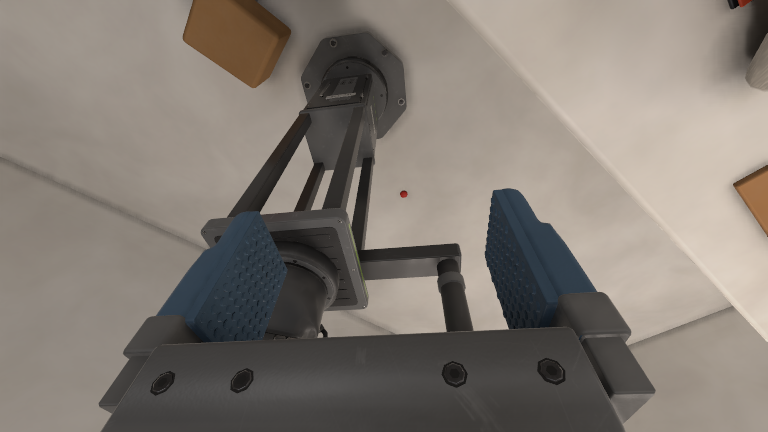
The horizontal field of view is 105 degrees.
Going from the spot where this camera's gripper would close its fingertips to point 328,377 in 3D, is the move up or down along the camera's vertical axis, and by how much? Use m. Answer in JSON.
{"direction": "down", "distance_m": 0.024}

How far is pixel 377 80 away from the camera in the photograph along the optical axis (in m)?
1.01

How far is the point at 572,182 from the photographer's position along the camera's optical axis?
136.1 centimetres

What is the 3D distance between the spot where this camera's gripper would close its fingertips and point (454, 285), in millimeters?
286

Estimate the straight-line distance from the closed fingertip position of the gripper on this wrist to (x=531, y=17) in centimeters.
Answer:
41.3

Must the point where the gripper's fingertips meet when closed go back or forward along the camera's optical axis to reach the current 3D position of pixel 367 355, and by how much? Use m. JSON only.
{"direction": "back", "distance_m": 0.069}

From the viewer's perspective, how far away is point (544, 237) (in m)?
0.09

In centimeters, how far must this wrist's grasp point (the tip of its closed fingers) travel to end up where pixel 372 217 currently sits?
139.0

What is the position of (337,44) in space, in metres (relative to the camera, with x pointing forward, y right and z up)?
(0.999, -0.157, 0.579)

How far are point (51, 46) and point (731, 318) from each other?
12.185 feet

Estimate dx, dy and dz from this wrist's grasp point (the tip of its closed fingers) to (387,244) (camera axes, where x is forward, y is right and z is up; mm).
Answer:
(1505, 22, -149)

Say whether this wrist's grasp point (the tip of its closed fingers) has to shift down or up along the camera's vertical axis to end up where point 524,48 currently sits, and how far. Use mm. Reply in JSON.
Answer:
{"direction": "up", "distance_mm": 237}

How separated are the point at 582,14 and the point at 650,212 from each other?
1.357 ft

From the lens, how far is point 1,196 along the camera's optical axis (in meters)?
1.27

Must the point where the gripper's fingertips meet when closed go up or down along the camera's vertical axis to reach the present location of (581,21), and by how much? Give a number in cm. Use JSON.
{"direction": "up", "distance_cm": 26.1}

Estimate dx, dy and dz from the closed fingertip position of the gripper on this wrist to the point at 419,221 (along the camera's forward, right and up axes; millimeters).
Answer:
(1397, 186, -20)

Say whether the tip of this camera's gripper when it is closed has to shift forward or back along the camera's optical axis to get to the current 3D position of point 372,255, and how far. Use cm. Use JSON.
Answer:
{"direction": "forward", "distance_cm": 31.0}

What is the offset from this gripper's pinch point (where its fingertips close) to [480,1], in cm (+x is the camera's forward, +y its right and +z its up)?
(24.2, 12.5, 27.9)

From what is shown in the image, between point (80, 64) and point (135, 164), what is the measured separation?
16.46 inches

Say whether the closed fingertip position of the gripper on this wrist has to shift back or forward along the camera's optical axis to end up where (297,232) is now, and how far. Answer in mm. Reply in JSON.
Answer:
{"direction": "forward", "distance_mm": 239}
